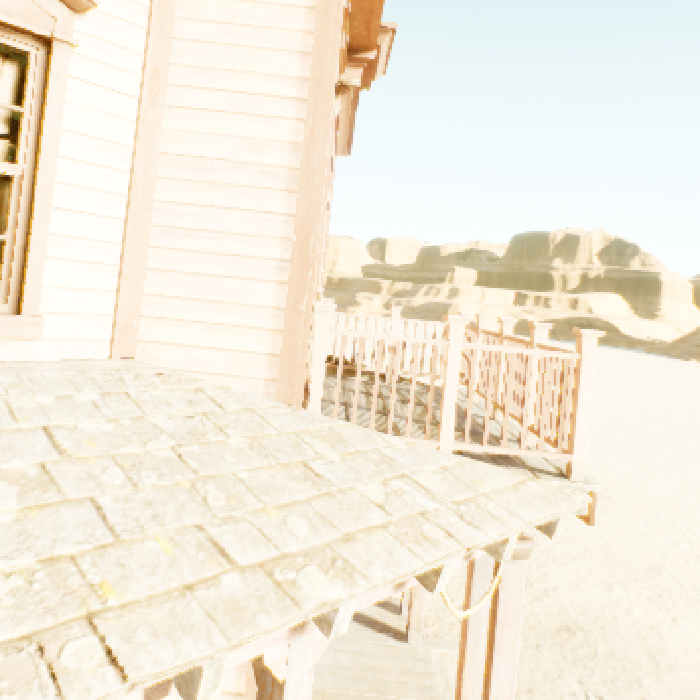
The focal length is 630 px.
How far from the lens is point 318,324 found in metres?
4.40

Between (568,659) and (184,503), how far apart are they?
312 inches

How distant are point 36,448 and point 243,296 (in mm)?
1713

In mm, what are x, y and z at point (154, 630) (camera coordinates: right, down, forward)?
(-659, 918, 2242)

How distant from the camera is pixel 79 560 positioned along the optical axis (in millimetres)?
2428

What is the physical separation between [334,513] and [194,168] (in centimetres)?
247

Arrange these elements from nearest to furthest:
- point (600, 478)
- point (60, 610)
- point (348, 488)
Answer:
point (60, 610) < point (348, 488) < point (600, 478)

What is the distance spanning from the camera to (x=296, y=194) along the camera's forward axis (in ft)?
13.9

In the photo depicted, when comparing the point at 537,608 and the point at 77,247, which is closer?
the point at 77,247

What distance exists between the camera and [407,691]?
7.26 meters

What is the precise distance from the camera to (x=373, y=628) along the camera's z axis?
27.7 feet

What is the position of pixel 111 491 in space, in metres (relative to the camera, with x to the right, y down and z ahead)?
(-1.06, 0.61, 2.87)

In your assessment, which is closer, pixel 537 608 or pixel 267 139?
pixel 267 139

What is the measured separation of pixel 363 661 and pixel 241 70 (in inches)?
258

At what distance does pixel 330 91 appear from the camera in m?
4.15

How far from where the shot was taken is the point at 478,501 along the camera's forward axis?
153 inches

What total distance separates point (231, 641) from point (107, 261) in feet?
8.72

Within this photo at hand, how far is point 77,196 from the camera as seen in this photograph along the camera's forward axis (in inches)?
152

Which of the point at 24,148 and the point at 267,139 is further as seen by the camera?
the point at 267,139

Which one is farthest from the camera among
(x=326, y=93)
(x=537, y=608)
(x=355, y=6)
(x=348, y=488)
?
(x=537, y=608)

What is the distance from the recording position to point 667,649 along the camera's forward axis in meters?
9.71

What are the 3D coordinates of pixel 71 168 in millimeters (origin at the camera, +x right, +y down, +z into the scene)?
(-1750, -1152, 3805)

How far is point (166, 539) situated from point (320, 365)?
1945 millimetres
